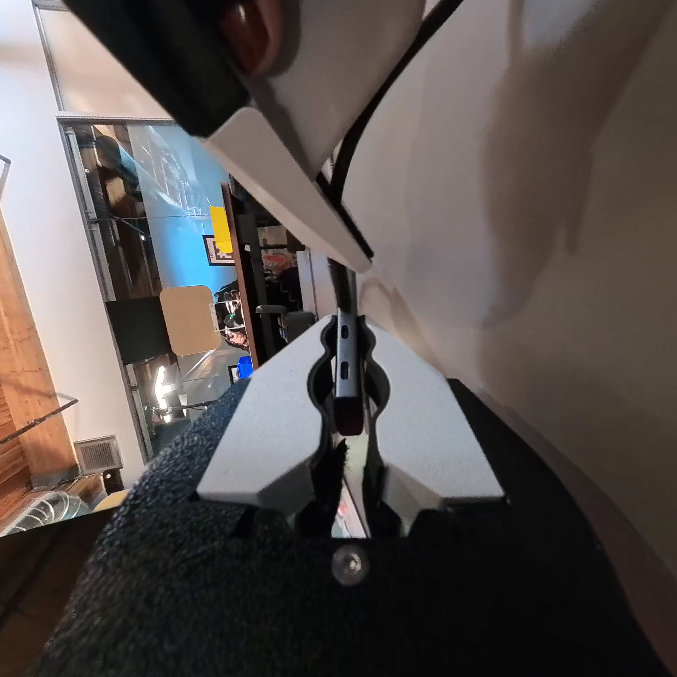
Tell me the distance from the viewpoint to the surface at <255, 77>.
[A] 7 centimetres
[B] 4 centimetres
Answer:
A
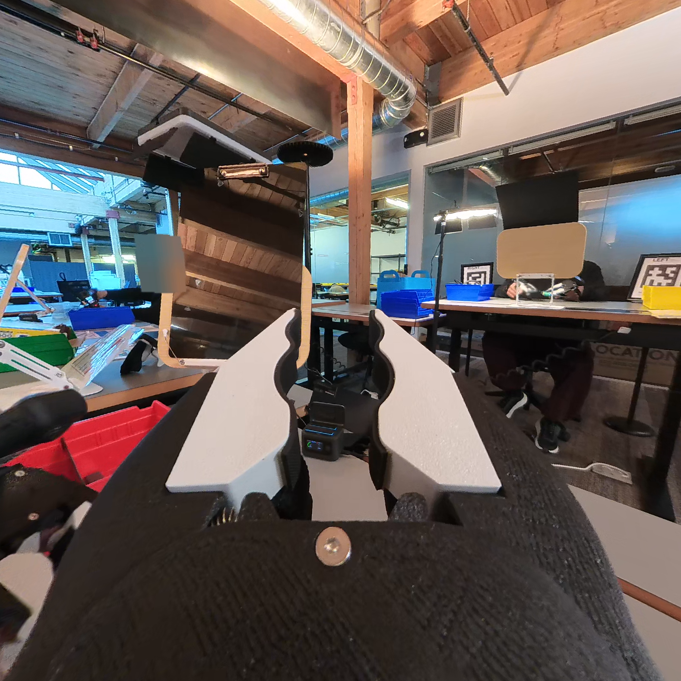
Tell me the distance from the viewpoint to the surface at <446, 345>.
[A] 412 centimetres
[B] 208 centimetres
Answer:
A
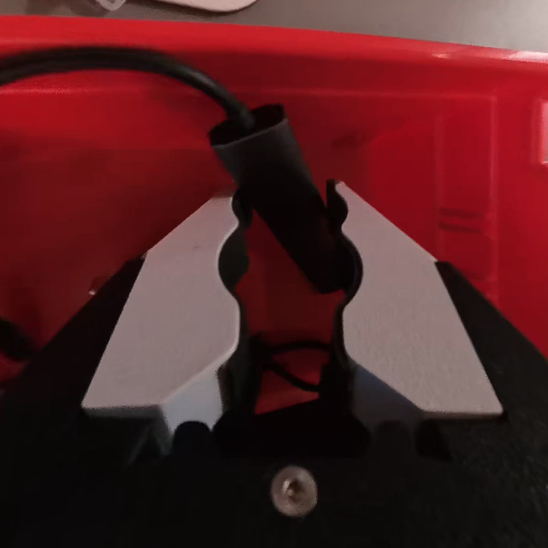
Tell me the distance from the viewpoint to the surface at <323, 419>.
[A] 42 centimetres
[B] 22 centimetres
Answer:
B
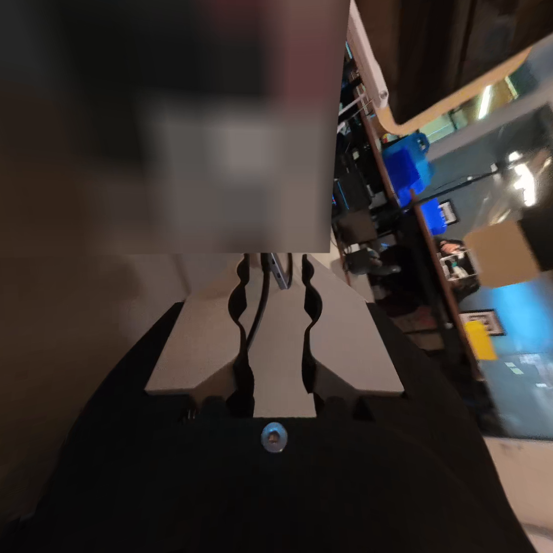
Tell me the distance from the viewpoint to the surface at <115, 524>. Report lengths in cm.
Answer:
4 centimetres.
